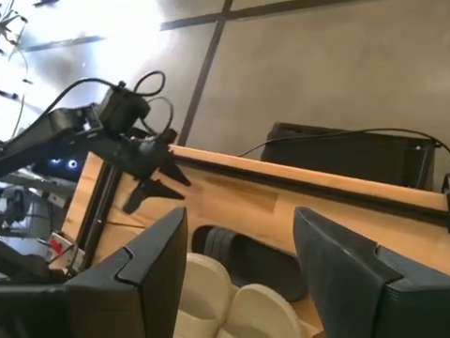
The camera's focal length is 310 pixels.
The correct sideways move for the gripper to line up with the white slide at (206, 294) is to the left.
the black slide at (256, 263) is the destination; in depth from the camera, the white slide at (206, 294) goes farther
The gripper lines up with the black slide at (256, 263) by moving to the right.
